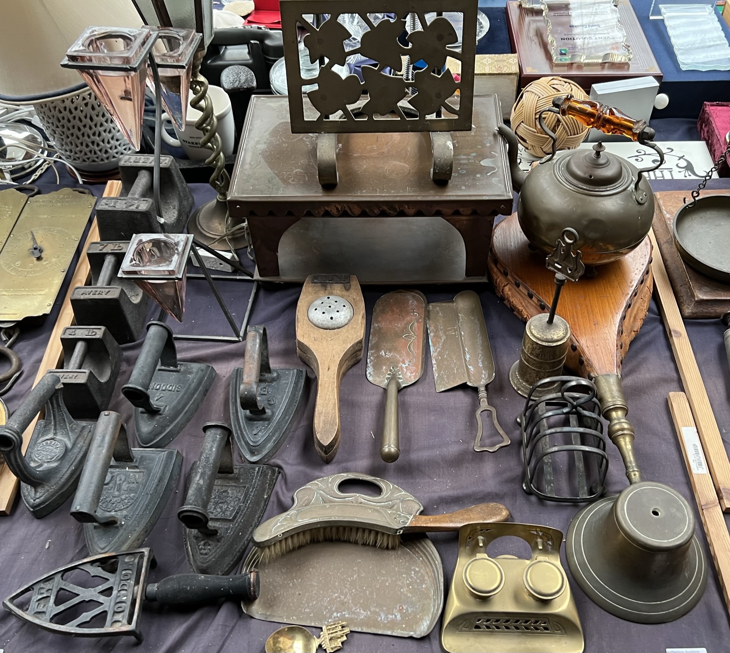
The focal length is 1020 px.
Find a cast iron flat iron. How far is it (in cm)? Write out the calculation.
Position in the image: (223, 504)
Edges: (212, 572), (230, 429)
Size in the image = √((230 - 212)² + (572 - 429)²) = 144 px
Real size ≈ 15.5 cm
Distance = focal length × real size / size in the image = 1020 × 15.5 / 144 = 109.8 cm
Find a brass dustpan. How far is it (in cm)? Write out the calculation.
Position in the image: (463, 354)
Edges: (449, 302), (490, 450)
Size in the image = √((490 - 449)² + (450 - 302)²) = 154 px
Real size ≈ 19.1 cm
Distance = focal length × real size / size in the image = 1020 × 19.1 / 154 = 126.5 cm
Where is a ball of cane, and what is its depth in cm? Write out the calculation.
Position in the image: (551, 120)
Edges: (544, 156), (549, 77)
Size in the image = √((549 - 544)² + (156 - 77)²) = 79 px
Real size ≈ 11.2 cm
Distance = focal length × real size / size in the image = 1020 × 11.2 / 79 = 144.6 cm
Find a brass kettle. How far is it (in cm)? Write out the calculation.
Position in the image: (586, 187)
Edges: (570, 95), (598, 264)
Size in the image = √((598 - 570)² + (264 - 95)²) = 171 px
Real size ≈ 19.9 cm
Distance = focal length × real size / size in the image = 1020 × 19.9 / 171 = 118.7 cm
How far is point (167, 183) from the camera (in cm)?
133.5
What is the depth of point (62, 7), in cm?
122.0
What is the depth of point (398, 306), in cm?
129.9
